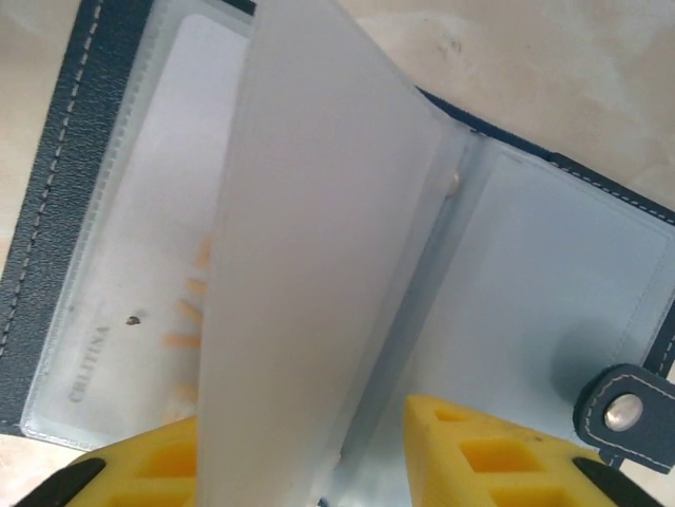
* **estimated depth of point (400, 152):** 3 inches
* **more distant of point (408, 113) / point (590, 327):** point (590, 327)
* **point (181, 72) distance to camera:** 3 inches
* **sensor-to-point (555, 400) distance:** 4 inches
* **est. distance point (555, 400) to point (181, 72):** 5 inches
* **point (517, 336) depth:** 4 inches
